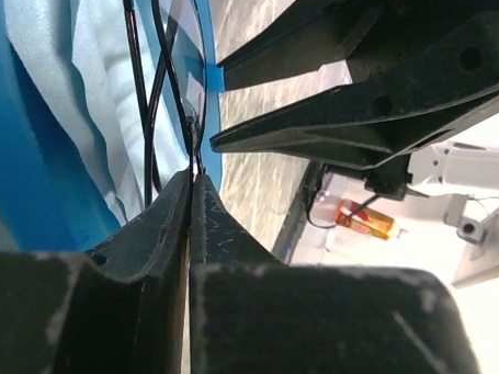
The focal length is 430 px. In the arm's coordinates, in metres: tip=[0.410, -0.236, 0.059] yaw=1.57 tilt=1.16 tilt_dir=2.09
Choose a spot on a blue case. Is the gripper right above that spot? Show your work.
Blue case: pixel (47, 200)
Spot straight below the gripper: (133, 166)
Gap right in the picture ~ -0.037 m
Gap up in the picture ~ 0.006 m, after correcting for the viewing angle (in raw pixels, the point is below the landing spot)
Picture right, in the arm's axes = (cos(yaw), sin(yaw)) = (cos(1.57), sin(1.57)) = (0.001, 1.000)
Picture up, in the arm's axes = (-sin(yaw), cos(yaw)) = (-1.000, 0.001)
Move = gap right * picture right + gap up * picture up = -0.037 * (0.001, 1.000) + 0.006 * (-1.000, 0.001) = (-0.006, -0.037) m
New position = tip + move = (0.410, -0.236) + (-0.006, -0.037) = (0.404, -0.273) m
Length of the move = sqrt((-0.006)**2 + (-0.037)**2) = 0.037 m
Lined up (within 0.02 m)? 0.037 >= 0.02, so no
